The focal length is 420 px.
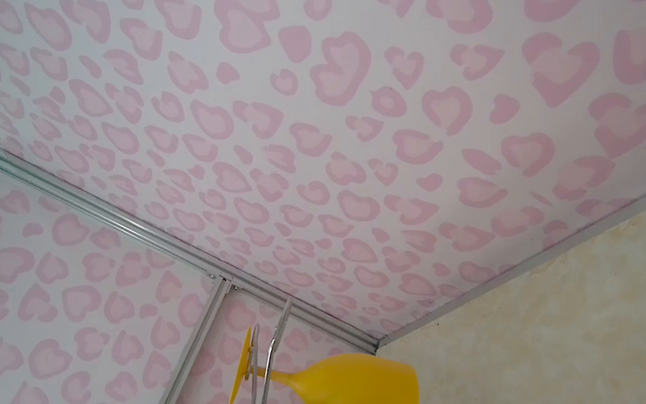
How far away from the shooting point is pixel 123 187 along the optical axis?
0.886 metres

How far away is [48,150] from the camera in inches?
34.39

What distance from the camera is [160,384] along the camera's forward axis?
84.5 centimetres

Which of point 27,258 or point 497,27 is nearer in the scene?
point 497,27

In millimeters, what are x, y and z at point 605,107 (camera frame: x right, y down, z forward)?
(294, -90, 453)

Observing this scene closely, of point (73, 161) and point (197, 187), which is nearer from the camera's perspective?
point (197, 187)

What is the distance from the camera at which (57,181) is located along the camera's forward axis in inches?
36.70

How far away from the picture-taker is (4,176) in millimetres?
919

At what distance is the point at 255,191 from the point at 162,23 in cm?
29.2

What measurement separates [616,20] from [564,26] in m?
0.040

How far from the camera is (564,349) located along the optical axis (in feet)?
1.594

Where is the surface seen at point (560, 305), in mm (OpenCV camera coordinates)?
(294, 123, 524)

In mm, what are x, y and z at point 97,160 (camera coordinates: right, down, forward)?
(-452, -75, 846)

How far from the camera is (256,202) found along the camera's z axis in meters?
0.782

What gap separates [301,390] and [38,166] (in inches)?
33.37

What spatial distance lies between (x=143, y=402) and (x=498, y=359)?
2.204 ft

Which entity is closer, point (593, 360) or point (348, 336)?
point (593, 360)

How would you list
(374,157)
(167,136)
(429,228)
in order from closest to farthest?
(374,157)
(429,228)
(167,136)

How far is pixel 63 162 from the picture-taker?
886 mm

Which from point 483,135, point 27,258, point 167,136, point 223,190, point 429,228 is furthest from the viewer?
point 27,258

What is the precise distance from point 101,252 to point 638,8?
969 millimetres

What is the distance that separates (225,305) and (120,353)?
0.233 m

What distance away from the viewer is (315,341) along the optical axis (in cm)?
100.5
